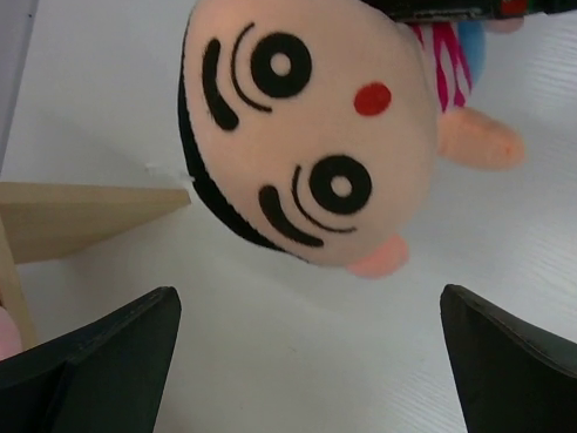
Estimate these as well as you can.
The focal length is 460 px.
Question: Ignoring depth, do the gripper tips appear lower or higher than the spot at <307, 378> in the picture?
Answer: higher

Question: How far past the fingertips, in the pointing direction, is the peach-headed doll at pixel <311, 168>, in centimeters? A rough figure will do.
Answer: roughly 4 centimetres

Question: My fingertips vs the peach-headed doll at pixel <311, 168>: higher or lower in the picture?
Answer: lower

